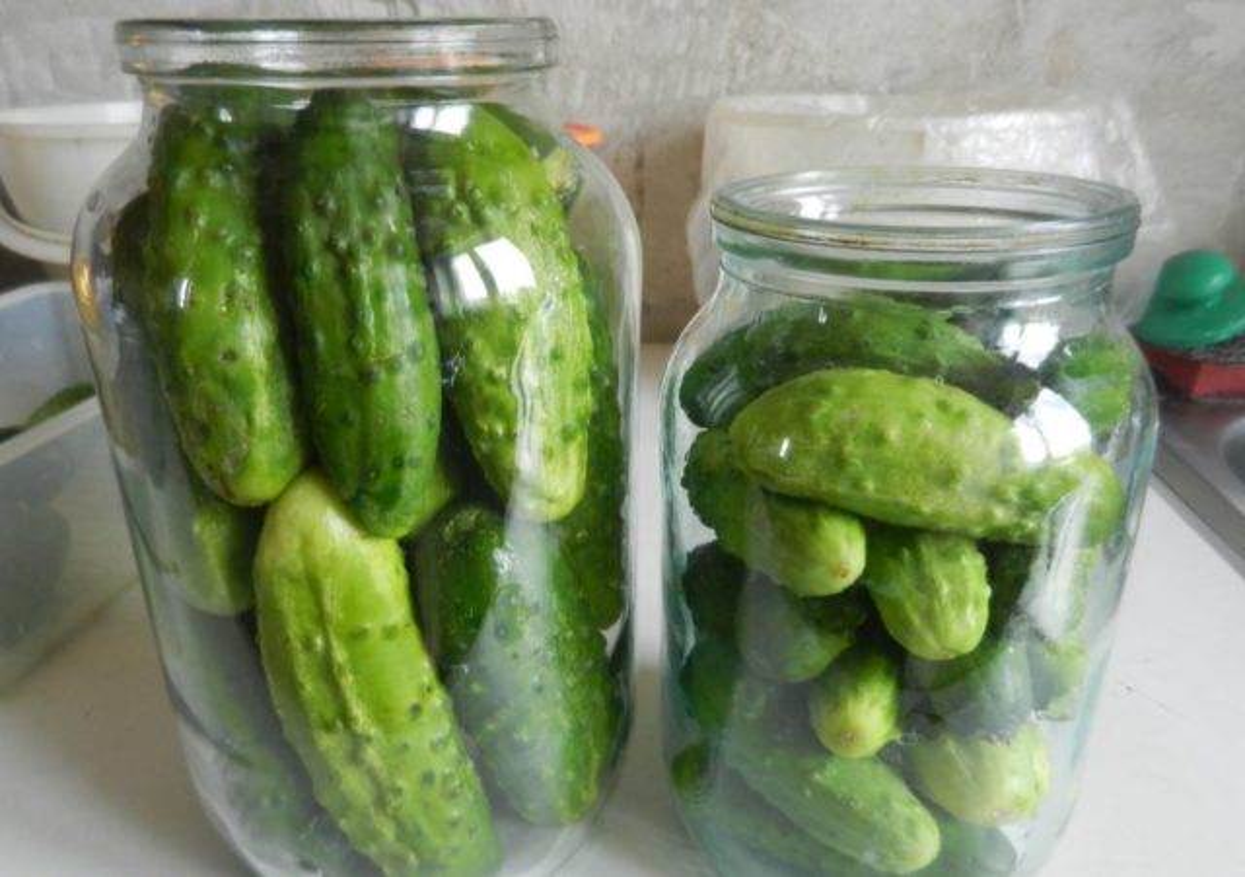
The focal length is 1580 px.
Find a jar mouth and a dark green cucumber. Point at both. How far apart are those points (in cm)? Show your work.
Jar mouth: pixel (337, 49), depth ≈ 31.8 cm
Dark green cucumber: pixel (360, 310), depth ≈ 31.3 cm
Difference across the image ≈ 5.3 cm
Depth difference = 31.8 − 31.3 = 0.5 cm
Straight-line distance = √(difference across the image² + depth difference²) = √(5.3² + 0.5²) = 5.3 cm
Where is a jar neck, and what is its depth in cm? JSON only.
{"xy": [921, 282], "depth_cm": 33.5}
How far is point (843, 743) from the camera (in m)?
0.33
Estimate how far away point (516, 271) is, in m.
0.33
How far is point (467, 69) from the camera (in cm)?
33.3
